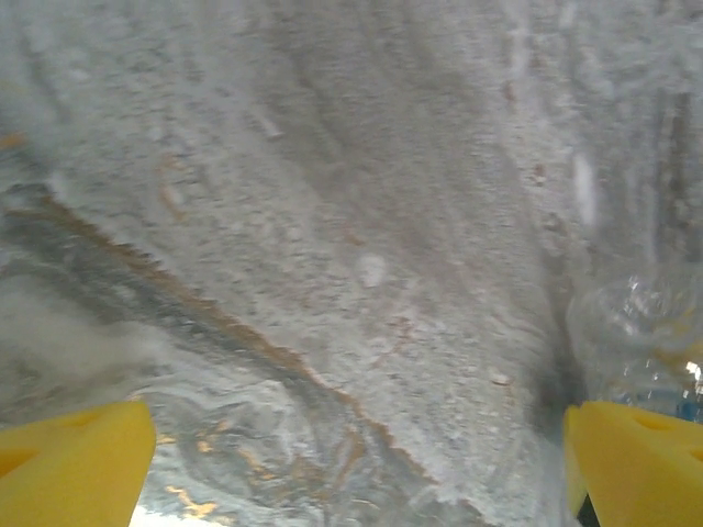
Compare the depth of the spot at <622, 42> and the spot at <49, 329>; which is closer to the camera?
spot at <49, 329>
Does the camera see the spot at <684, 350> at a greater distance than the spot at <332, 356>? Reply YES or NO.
YES.
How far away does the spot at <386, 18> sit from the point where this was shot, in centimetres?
12.4
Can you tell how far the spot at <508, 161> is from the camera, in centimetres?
16.0
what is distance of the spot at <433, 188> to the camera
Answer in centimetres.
14.4
